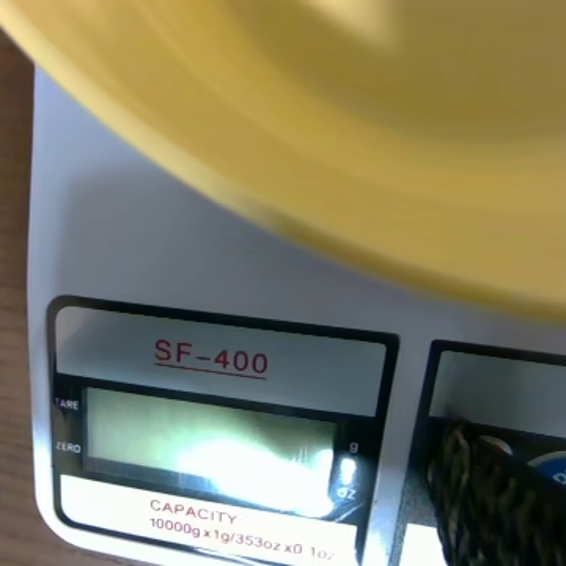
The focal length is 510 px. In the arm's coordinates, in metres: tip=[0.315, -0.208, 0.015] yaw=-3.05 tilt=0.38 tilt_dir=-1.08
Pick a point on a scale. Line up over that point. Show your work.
Scale: at (249, 374)
Going straight down, the gripper lands at: (215, 446)
Offset right in the image ≈ 0.006 m
Offset up in the image ≈ 0.015 m
Image right, in the arm's axes = (cos(yaw), sin(yaw)) = (cos(-3.05), sin(-3.05)) = (-0.996, -0.091)
Image up, in the arm's axes = (-sin(yaw), cos(yaw)) = (0.091, -0.996)
Move = offset right * image right + offset up * image up = 0.006 * (-0.996, -0.091) + 0.015 * (0.091, -0.996) = (-0.005, -0.015) m
New position = tip + move = (0.315, -0.208) + (-0.005, -0.015) = (0.310, -0.223) m
Length of the move = sqrt((-0.005)^2 + (-0.015)^2) = 0.016 m
Already lined up (within 0.02 m)? 0.016 < 0.02, so yes
